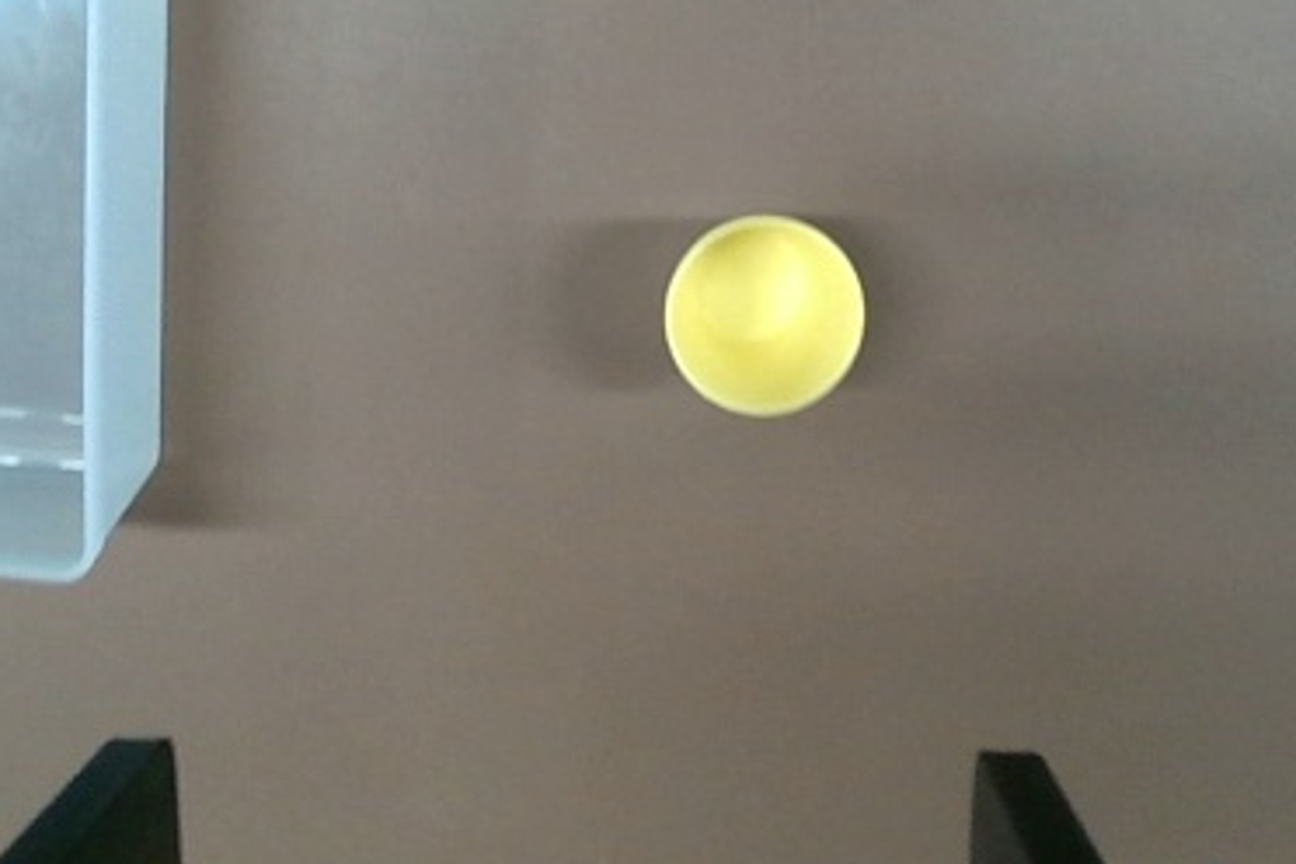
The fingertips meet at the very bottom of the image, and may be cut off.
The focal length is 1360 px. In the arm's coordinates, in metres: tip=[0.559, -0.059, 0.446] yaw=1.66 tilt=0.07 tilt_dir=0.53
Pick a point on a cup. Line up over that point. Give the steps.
Cup: at (764, 318)
Going straight down, the gripper lands at: (608, 298)
Offset right in the picture ≈ 0.069 m
Offset up in the picture ≈ -0.009 m
Picture right, in the arm's axes = (cos(yaw), sin(yaw)) = (cos(1.66), sin(1.66)) = (-0.089, 0.996)
Picture up, in the arm's axes = (-sin(yaw), cos(yaw)) = (-0.996, -0.089)
Move = offset right * picture right + offset up * picture up = 0.069 * (-0.089, 0.996) + (-0.009) * (-0.996, -0.089) = (0.003, 0.070) m
Goal = tip + move = (0.559, -0.059) + (0.003, 0.070) = (0.562, 0.011) m
Length of the move = sqrt(0.003^2 + 0.070^2) = 0.070 m
Lined up before the move (within 0.02 m)? 0.070 >= 0.02, so no
